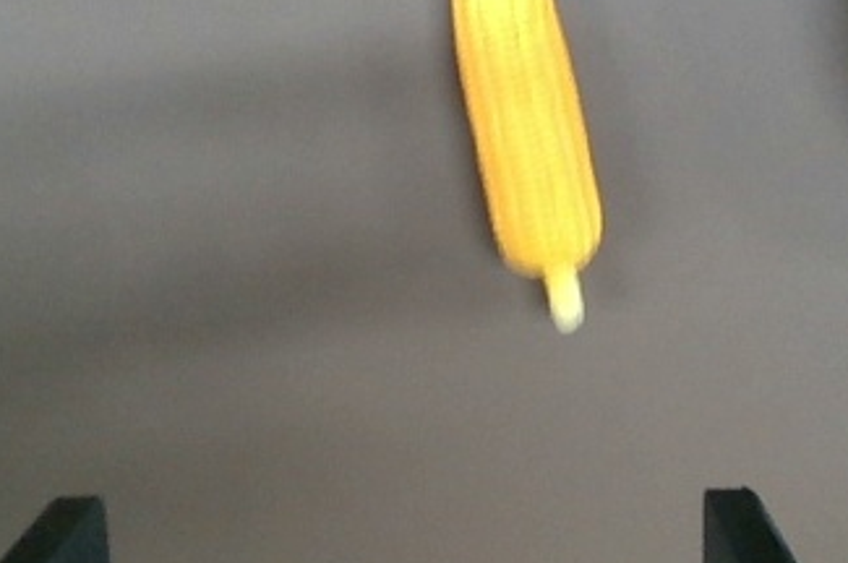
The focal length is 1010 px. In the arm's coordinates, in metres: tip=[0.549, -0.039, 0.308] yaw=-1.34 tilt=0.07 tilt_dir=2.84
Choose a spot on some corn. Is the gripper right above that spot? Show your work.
Corn: at (507, 32)
Where the gripper would land: (469, 150)
Offset right in the picture ≈ 0.018 m
Offset up in the picture ≈ 0.056 m
Picture right, in the arm's axes = (cos(yaw), sin(yaw)) = (cos(-1.34), sin(-1.34)) = (0.229, -0.973)
Picture up, in the arm's axes = (-sin(yaw), cos(yaw)) = (0.973, 0.229)
Move = offset right × picture right + offset up × picture up = 0.018 × (0.229, -0.973) + 0.056 × (0.973, 0.229) = (0.059, -0.005) m
Target = tip + move = (0.549, -0.039) + (0.059, -0.005) = (0.608, -0.044) m
Distance to move = √(0.059² + (-0.005)²) = 0.059 m
Lined up (within 0.02 m)? 0.059 ≥ 0.02, so no
